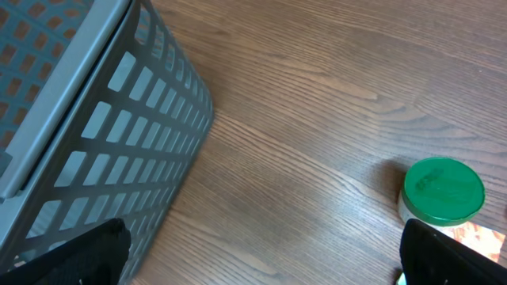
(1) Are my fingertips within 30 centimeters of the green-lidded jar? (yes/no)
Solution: Yes.
